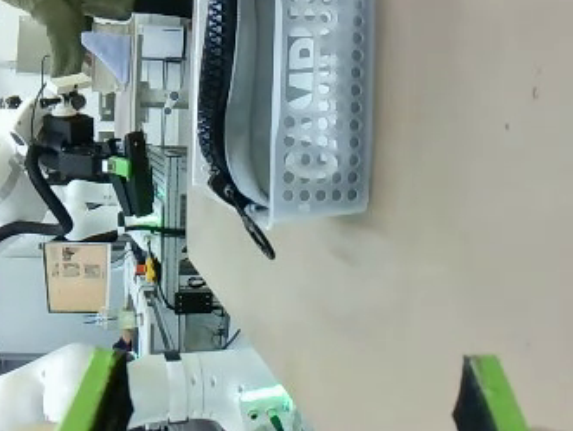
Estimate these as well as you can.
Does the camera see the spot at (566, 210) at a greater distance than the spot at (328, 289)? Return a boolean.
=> False
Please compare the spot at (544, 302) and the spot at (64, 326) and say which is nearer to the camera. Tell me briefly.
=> The spot at (544, 302) is nearer.
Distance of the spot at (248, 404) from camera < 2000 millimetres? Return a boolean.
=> True
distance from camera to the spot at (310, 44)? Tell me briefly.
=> 417 millimetres.
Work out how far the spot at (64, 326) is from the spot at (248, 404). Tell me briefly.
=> Roughly 3878 millimetres.
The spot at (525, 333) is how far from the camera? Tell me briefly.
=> 279 millimetres.
